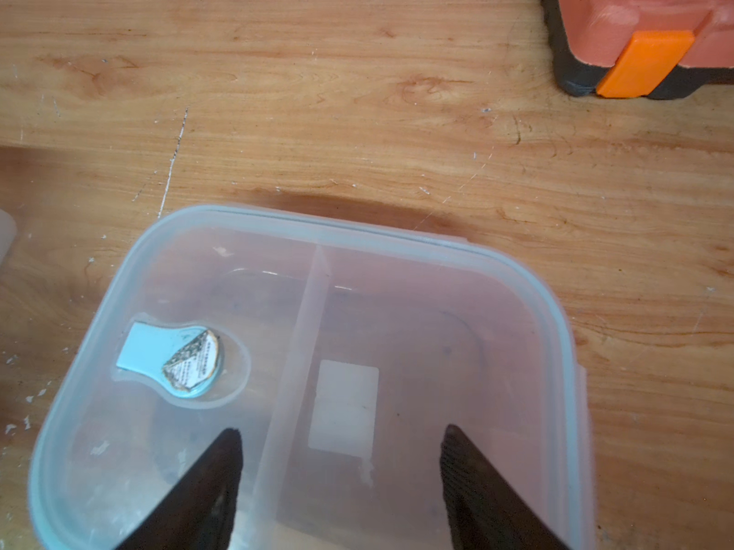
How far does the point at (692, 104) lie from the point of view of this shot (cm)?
The distance from the camera to the point at (692, 104) is 24.6 cm.

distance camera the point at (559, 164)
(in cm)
From the viewpoint of this photo, the point at (559, 164) is 23.1 cm away.

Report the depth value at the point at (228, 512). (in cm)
The camera's distance to the point at (228, 512) comes out to 8.4 cm.

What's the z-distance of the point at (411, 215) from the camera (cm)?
The camera is separated from the point at (411, 215) by 22.0 cm.

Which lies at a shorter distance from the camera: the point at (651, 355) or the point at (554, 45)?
Of the point at (554, 45) and the point at (651, 355), the one nearer the lens is the point at (651, 355).

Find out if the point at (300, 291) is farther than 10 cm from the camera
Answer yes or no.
yes

